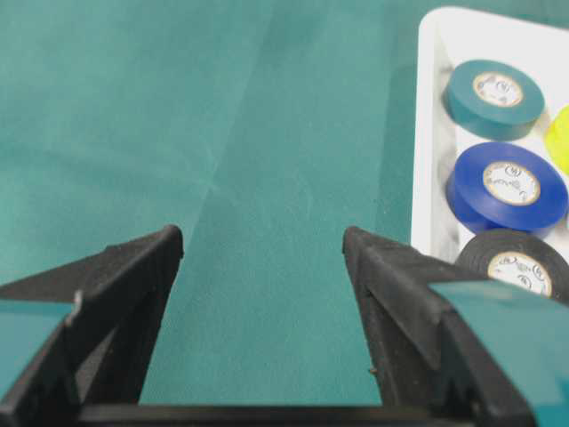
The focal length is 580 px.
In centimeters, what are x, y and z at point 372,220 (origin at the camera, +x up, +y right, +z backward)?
(0.1, 5.9, -37.3)

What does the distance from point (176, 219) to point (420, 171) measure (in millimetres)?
151

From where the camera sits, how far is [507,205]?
35.9 cm

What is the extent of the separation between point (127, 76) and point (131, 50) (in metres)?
0.030

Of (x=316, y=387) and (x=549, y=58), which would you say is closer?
(x=316, y=387)

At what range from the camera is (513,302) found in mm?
87

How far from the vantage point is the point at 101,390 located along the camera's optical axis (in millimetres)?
108

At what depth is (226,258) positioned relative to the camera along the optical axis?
34.5 cm

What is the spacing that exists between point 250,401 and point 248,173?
0.503 feet

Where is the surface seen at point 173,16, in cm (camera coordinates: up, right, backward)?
(17.0, -8.8, -47.7)

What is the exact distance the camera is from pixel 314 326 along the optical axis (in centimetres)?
32.4

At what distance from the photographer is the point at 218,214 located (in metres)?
0.364

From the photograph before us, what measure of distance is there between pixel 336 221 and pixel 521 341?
0.963 ft

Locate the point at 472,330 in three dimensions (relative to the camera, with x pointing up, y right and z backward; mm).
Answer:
(-15, 27, -80)

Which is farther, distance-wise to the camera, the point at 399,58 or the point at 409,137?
the point at 399,58

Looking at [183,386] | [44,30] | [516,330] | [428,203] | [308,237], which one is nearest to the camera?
[516,330]

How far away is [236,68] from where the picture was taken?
1.467 feet

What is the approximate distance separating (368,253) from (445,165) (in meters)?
0.292

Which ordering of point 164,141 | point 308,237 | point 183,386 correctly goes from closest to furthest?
1. point 183,386
2. point 308,237
3. point 164,141

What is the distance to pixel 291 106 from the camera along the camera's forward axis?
428 millimetres

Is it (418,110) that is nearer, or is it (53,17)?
(418,110)

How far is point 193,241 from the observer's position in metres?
0.350

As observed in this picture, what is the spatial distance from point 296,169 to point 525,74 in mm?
222
